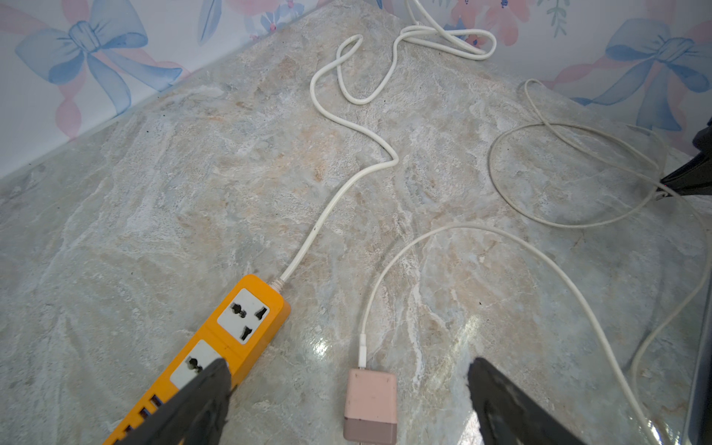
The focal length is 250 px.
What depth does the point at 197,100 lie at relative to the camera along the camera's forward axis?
388 millimetres

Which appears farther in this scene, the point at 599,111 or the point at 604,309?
the point at 599,111

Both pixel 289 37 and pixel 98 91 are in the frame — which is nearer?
pixel 98 91

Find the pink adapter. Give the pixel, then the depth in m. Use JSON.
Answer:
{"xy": [370, 404], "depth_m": 0.200}

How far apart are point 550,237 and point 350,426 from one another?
29.0cm

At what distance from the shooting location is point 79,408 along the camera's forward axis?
21.4cm

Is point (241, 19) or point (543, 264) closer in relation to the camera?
point (543, 264)

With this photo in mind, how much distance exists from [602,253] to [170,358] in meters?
0.472

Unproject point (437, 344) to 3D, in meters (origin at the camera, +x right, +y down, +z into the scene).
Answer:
(0.084, 0.107, 0.242)

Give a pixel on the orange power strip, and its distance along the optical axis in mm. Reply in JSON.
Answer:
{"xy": [234, 335], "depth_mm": 214}

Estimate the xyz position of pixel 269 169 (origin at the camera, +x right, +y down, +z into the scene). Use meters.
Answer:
(-0.108, -0.071, 0.332)

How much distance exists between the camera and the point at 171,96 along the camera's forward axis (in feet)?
1.286

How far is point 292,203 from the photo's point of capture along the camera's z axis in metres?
0.309

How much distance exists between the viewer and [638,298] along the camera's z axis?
0.266 meters

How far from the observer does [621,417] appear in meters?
0.219

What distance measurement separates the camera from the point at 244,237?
11.33 inches

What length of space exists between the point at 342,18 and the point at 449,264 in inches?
19.80

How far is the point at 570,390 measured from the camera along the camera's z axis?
0.227 m

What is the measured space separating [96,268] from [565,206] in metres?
0.554
